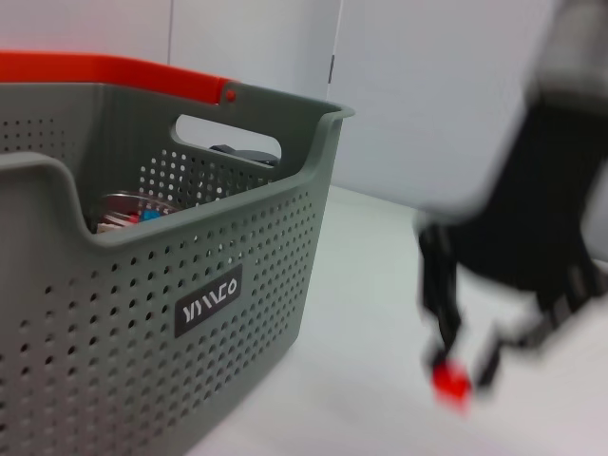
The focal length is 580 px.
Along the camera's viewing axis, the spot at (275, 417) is 38.1 cm out.
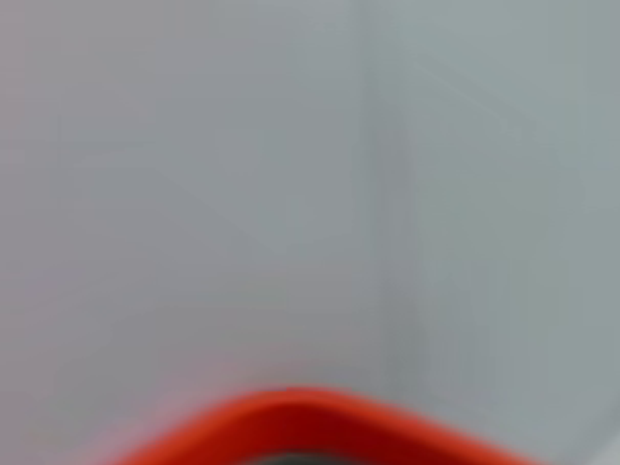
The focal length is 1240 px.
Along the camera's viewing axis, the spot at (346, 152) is 46.7 cm out.
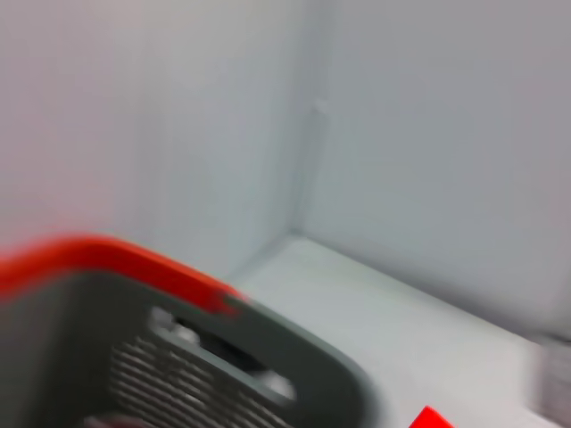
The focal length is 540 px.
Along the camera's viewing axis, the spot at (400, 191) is 79.8 cm out.
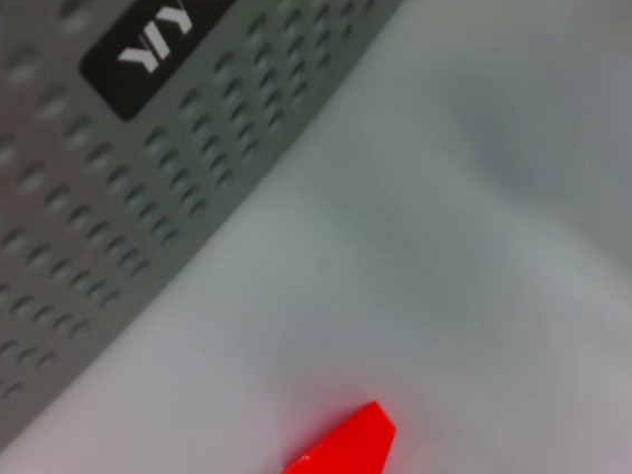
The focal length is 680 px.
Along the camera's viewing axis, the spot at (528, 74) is 22.0 cm out.
